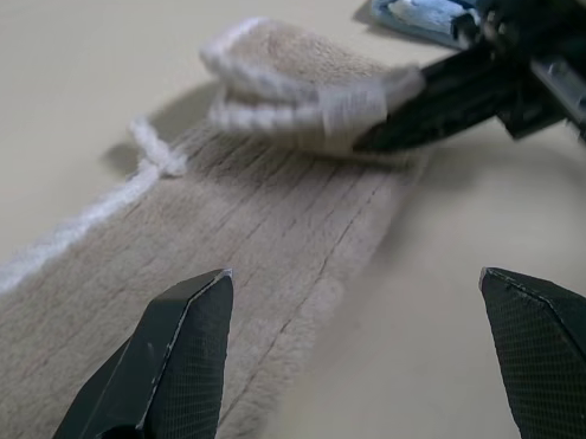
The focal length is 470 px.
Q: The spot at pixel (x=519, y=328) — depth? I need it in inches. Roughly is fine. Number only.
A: 3
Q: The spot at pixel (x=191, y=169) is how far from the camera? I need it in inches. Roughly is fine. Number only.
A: 9
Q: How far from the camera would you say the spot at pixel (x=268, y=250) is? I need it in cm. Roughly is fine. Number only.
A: 19
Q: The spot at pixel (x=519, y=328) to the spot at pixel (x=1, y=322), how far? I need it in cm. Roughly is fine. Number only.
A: 15
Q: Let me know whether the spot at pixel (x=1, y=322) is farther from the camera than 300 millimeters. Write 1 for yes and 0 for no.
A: 0
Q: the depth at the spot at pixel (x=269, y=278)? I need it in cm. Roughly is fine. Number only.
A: 18
